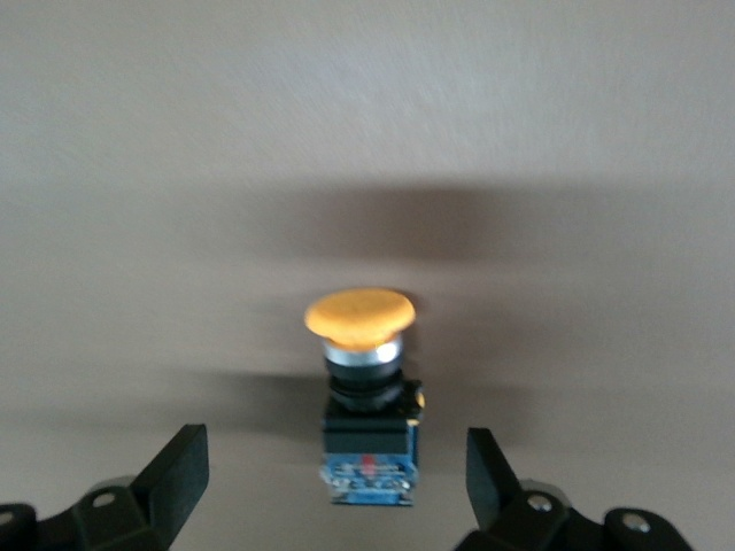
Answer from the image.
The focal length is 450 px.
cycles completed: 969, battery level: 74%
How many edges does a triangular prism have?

Nine edges.

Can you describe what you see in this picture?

A push button with a yellow-orange mushroom-shaped cap and a black and blue base lies on a plain grey surface, with two black gripper fingers at the bottom edges.

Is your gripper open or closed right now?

It's open.

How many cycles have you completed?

I've completed 969 cycles.

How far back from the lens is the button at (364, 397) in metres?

0.163 m

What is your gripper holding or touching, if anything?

Nothing.

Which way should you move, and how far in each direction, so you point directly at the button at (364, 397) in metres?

0.009 m to the right; 0.016 m up

